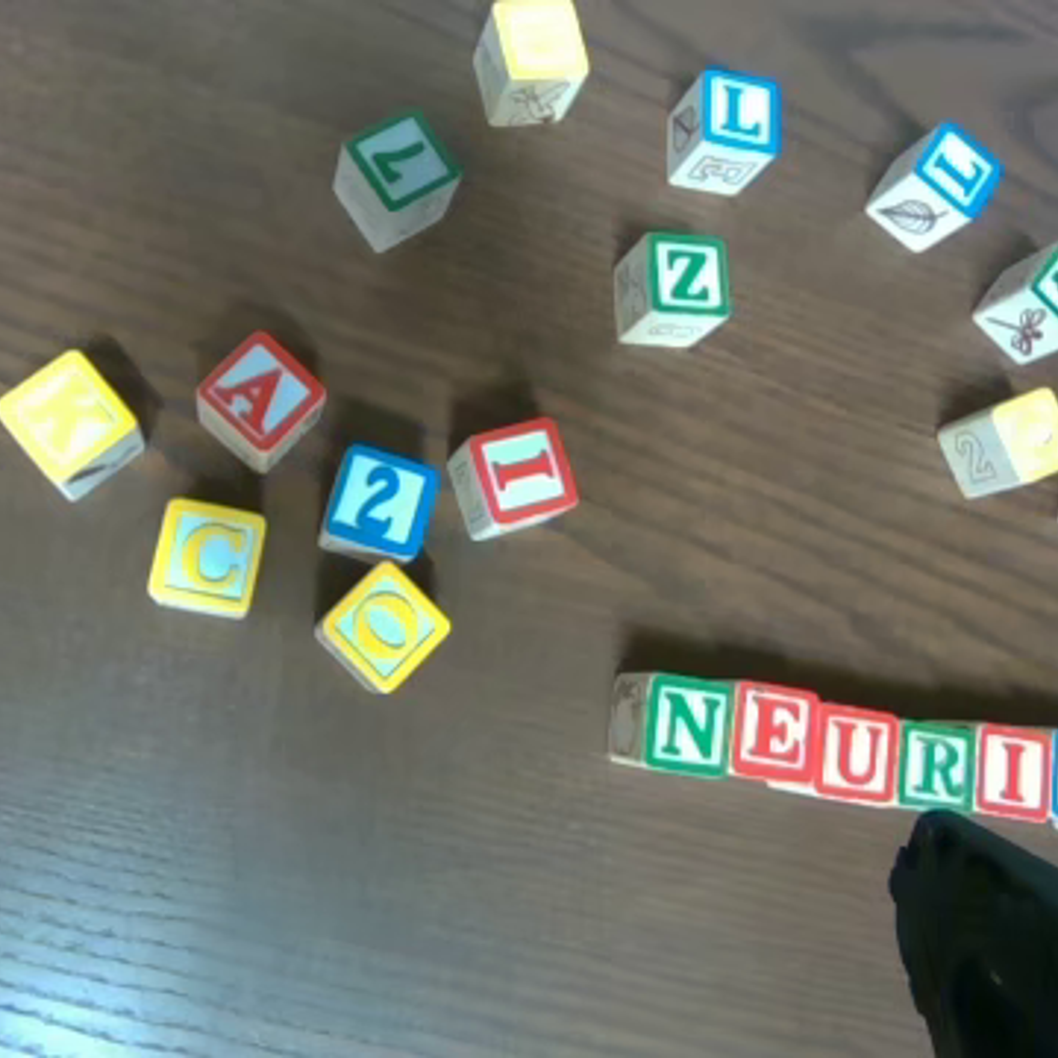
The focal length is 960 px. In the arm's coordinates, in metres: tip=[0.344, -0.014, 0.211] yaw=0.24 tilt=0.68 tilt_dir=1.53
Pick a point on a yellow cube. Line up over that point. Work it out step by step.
Yellow cube: at (386, 627)
Spot straight below the gripper: (271, 762)
Error right in the image ≈ 0.031 m
Error up in the image ≈ 0.042 m
Image right, in the arm's axes = (cos(yaw), sin(yaw)) = (cos(0.24), sin(0.24)) = (0.971, 0.238)
Image up, in the arm's axes = (-sin(yaw), cos(yaw)) = (-0.238, 0.971)
Move = error right · image right + error up · image up = 0.031 · (0.971, 0.238) + 0.042 · (-0.238, 0.971) = (0.020, 0.048) m
Goal = tip + move = (0.344, -0.014) + (0.020, 0.048) = (0.364, 0.034) m
Distance to move = √(0.020² + 0.048²) = 0.052 m
Lined up already (within 0.02 m)? 0.052 ≥ 0.02, so no
